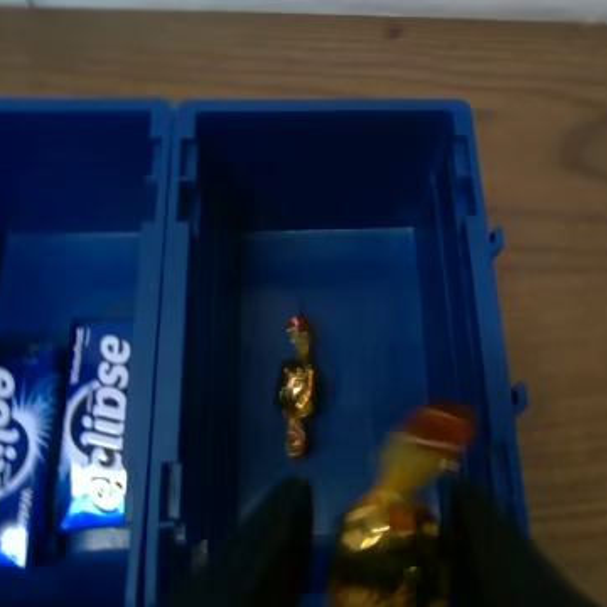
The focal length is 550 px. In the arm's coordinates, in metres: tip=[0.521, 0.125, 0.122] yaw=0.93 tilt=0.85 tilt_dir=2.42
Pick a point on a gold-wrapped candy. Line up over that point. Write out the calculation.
Gold-wrapped candy: at (297, 370)
Spot straight below the gripper: (387, 478)
Gap right in the image ≈ -0.026 m
Gap up in the image ≈ 0.048 m
Image right, in the arm's axes = (cos(yaw), sin(yaw)) = (cos(0.93), sin(0.93)) = (0.598, 0.802)
Image up, in the arm's axes = (-sin(yaw), cos(yaw)) = (-0.802, 0.598)
Move = gap right × image right + gap up × image up = -0.026 × (0.598, 0.802) + 0.048 × (-0.802, 0.598) = (-0.054, 0.008) m
Target = tip + move = (0.521, 0.125) + (-0.054, 0.008) = (0.467, 0.133) m
Distance to move = √((-0.054)² + 0.008²) = 0.055 m
Lined up before moving (within 0.02 m)? 0.055 ≥ 0.02, so no
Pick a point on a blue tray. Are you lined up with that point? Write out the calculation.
Blue tray: at (327, 226)
Spot straight below the gripper: (387, 478)
Gap right in the image ≈ -0.018 m
Gap up in the image ≈ 0.116 m
Image right, in the arm's axes = (cos(yaw), sin(yaw)) = (cos(0.93), sin(0.93)) = (0.598, 0.802)
Image up, in the arm's axes = (-sin(yaw), cos(yaw)) = (-0.802, 0.598)
Move = gap right × image right + gap up × image up = -0.018 × (0.598, 0.802) + 0.116 × (-0.802, 0.598) = (-0.104, 0.055) m
Target = tip + move = (0.521, 0.125) + (-0.104, 0.055) = (0.417, 0.180) m
Distance to move = √((-0.104)² + 0.055²) = 0.118 m
Lined up (within 0.02 m)? 0.118 ≥ 0.02, so no
